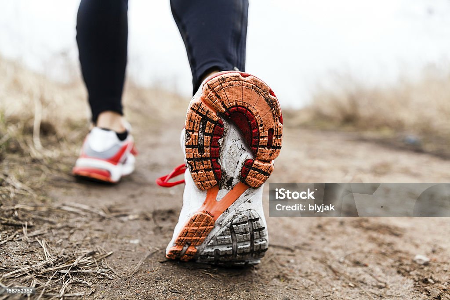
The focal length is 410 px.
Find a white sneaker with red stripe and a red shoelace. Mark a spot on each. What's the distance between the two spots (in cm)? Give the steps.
White sneaker with red stripe: pixel (226, 171), depth ≈ 37.9 cm
Red shoelace: pixel (170, 175), depth ≈ 43.1 cm
Difference across the image ≈ 5.9 cm
Depth difference = 43.1 - 37.9 = 5.2 cm
Straight-line distance = √(difference across the image² + depth difference²) = √(5.9² + 5.2²) = 7.9 cm
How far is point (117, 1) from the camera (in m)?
0.535
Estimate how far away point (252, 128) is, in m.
0.374
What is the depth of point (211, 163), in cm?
37.1
